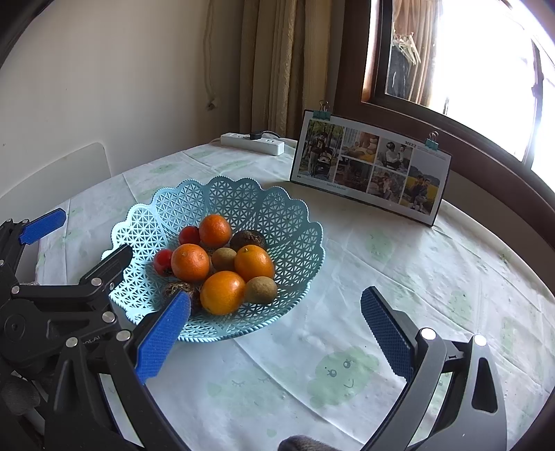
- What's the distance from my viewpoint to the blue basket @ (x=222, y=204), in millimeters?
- 276 mm
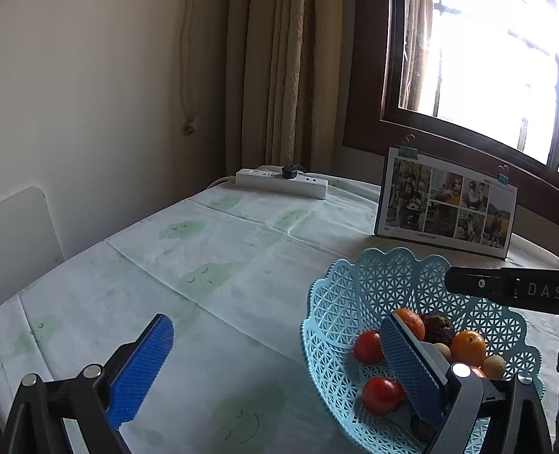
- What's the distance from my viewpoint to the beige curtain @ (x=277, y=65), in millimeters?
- 671 mm
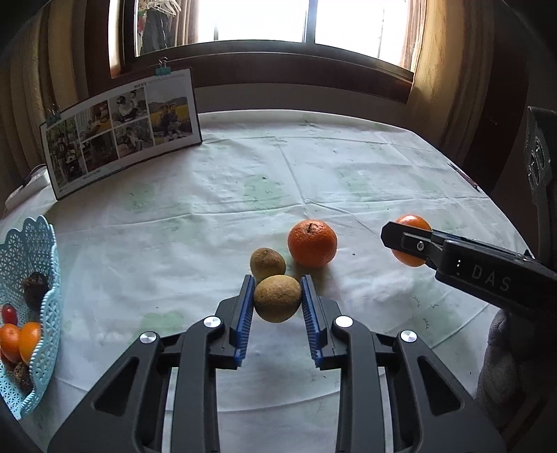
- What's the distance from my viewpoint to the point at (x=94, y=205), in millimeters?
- 211 mm
